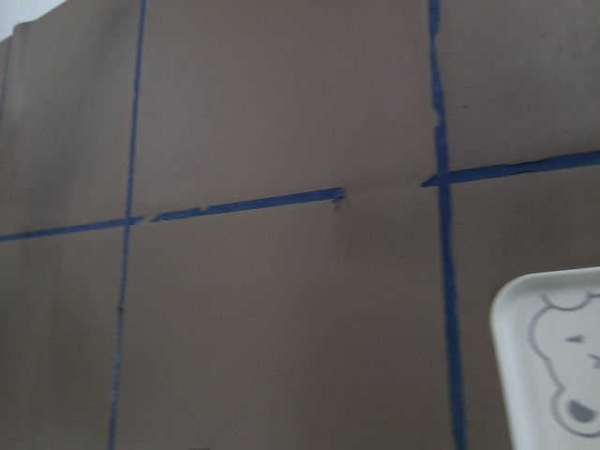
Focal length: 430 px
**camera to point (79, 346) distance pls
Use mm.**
Roughly 569 millimetres from the viewpoint.

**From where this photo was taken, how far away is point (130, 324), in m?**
0.521 metres or so.

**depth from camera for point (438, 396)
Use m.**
I'd estimate 0.327 metres.

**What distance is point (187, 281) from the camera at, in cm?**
48.3 centimetres, roughly.

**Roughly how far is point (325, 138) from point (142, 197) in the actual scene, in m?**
0.263 metres or so.

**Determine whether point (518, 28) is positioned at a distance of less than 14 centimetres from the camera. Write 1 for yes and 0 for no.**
0

